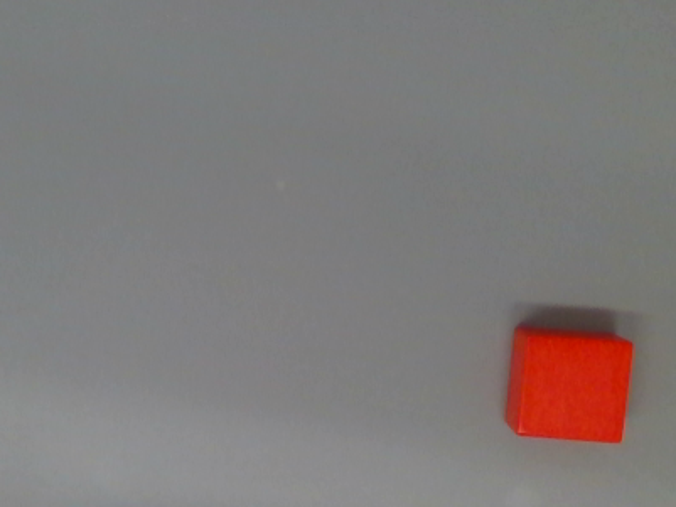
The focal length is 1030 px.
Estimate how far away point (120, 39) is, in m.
0.433
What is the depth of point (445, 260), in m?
0.448
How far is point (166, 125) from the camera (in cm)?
43.8
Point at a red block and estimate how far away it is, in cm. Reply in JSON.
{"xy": [568, 374], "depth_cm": 43.3}
